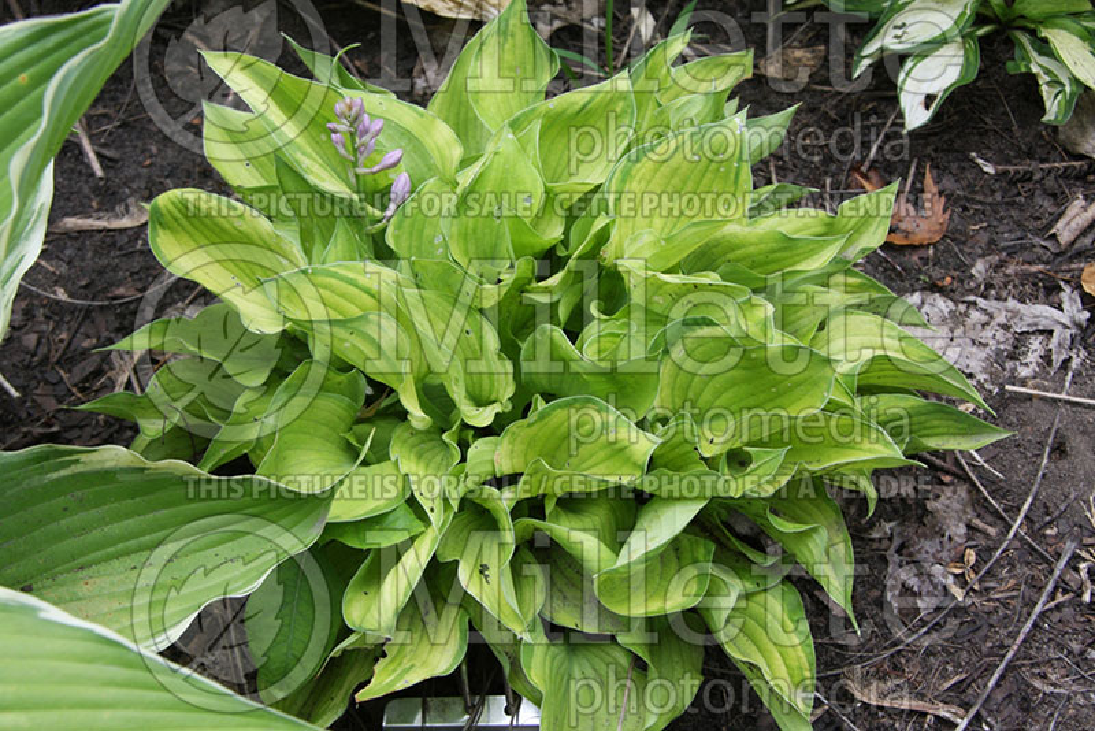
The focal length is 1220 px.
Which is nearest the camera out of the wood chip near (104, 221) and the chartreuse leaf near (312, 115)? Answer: the chartreuse leaf
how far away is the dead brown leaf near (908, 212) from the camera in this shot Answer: 72.5 centimeters
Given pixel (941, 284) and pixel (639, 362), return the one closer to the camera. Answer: pixel (639, 362)
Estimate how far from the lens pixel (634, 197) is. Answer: 54.9 centimeters
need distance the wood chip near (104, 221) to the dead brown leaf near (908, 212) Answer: 47.4 centimeters
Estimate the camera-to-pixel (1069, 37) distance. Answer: 70.8 centimeters
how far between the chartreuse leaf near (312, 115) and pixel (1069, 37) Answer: 44.2 centimeters
